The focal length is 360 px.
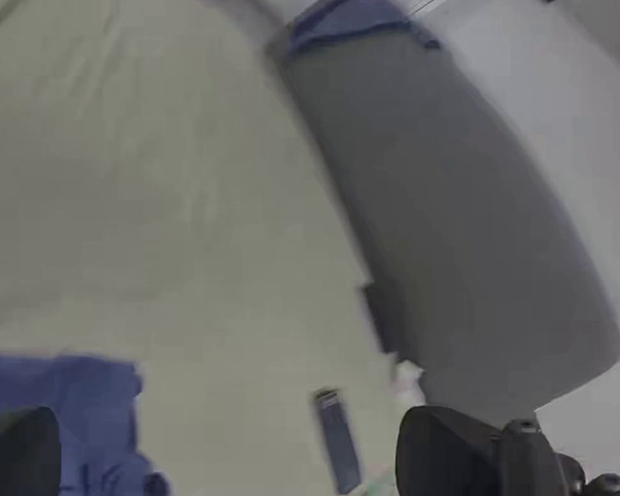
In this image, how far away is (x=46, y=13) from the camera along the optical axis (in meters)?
0.348

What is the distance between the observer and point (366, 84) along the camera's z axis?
100.7 centimetres

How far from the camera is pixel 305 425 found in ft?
1.455

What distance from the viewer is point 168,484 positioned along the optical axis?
0.807ft

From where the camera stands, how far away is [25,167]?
9.95 inches

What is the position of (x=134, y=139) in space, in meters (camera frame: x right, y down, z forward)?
(-0.218, -0.140, 0.409)

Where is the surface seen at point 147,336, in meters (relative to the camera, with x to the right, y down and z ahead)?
(-0.147, 0.084, 0.303)

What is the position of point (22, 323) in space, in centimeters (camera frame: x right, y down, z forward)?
(-20.6, 5.8, 20.3)

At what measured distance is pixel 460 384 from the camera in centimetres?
72.9

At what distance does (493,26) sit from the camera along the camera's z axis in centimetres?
634.9

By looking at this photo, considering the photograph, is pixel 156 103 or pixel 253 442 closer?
pixel 253 442

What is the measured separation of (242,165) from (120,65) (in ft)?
0.914

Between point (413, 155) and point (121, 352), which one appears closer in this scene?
point (121, 352)

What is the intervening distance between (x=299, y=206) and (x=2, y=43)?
617 mm

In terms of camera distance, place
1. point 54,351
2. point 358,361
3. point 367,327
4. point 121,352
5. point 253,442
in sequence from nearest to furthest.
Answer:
point 54,351 → point 121,352 → point 253,442 → point 358,361 → point 367,327

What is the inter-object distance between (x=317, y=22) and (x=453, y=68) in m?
0.519

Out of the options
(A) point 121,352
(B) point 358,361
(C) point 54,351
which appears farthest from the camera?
(B) point 358,361

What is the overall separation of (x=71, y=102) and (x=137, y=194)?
0.140 m

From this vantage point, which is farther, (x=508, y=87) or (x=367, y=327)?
(x=508, y=87)

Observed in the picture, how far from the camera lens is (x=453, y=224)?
81.5 cm

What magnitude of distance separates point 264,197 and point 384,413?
0.478 m

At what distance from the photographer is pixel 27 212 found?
0.788 ft

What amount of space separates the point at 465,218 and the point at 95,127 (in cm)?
75.8
